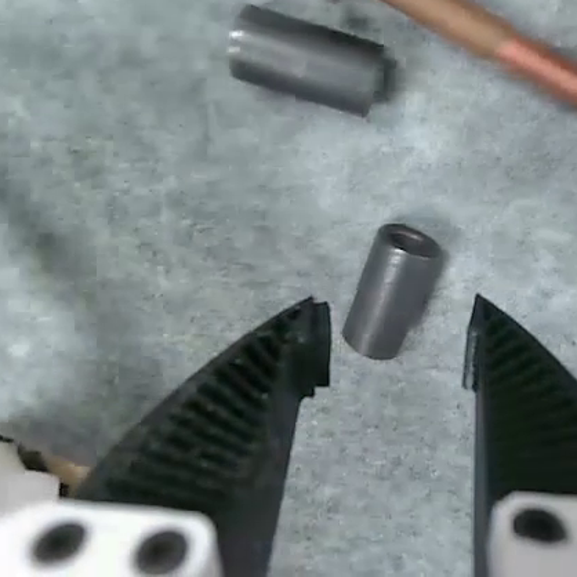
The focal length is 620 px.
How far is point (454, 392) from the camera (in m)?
0.191
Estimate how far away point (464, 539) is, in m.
0.217
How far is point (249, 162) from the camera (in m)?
0.165
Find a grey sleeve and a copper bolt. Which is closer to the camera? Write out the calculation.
Grey sleeve: at (392, 291), depth ≈ 16.3 cm
Copper bolt: at (453, 10), depth ≈ 13.8 cm
Depths: 13.8 < 16.3
Closer: copper bolt
